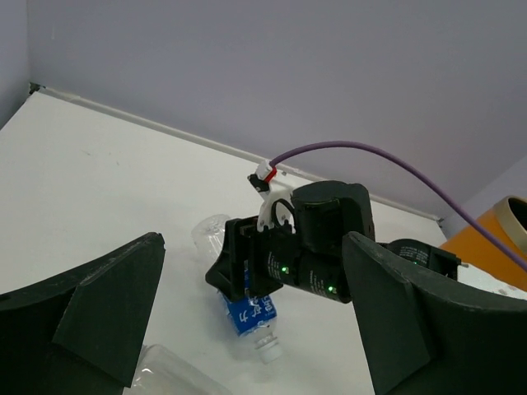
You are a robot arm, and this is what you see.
**Question:** How far away from the fingertips is the bottle @ (x=251, y=316)? Measure in meters. Leave out the unit.
**Answer:** 0.285

